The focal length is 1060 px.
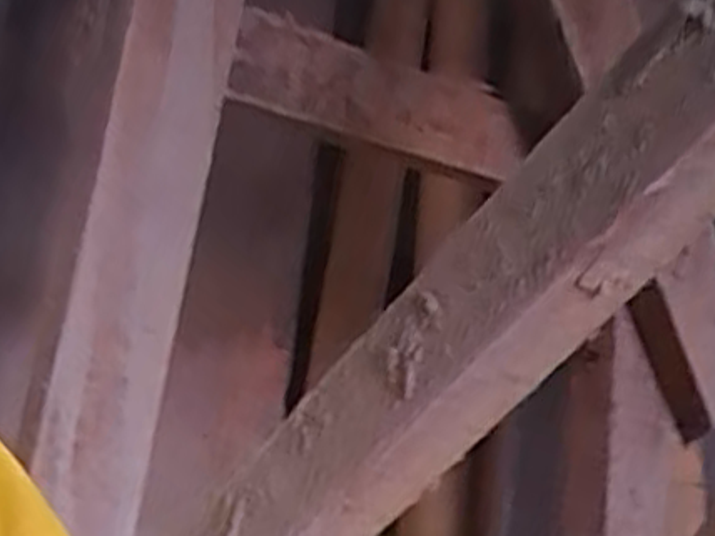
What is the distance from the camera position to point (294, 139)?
112.3 cm

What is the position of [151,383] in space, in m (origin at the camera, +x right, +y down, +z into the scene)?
(-0.102, 0.057, 0.522)

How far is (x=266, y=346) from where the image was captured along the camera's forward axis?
3.877ft

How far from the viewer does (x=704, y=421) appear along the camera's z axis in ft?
2.21

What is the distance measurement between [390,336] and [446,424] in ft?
0.14

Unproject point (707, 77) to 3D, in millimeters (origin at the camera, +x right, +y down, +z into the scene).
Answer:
(114, -62, 347)

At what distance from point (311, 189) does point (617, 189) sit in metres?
0.80

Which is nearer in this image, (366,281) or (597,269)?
(597,269)

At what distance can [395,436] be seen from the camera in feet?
1.32

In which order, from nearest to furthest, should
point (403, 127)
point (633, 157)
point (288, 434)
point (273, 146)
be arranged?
point (633, 157), point (288, 434), point (403, 127), point (273, 146)

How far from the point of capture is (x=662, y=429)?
0.69 m

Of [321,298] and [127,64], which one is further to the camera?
[321,298]

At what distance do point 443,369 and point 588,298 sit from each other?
58 millimetres

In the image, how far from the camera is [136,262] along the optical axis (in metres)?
0.53

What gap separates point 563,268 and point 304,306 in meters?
0.83

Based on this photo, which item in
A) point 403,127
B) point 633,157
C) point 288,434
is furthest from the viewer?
point 403,127

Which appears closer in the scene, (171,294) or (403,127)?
(171,294)

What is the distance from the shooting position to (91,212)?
50.4 centimetres

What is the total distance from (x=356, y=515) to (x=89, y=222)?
0.625ft

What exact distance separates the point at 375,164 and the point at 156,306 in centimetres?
56.7

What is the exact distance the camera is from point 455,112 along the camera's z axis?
0.67 meters

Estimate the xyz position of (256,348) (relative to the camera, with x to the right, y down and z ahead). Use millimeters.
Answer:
(-113, 89, 1179)

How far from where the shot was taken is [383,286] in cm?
113.1
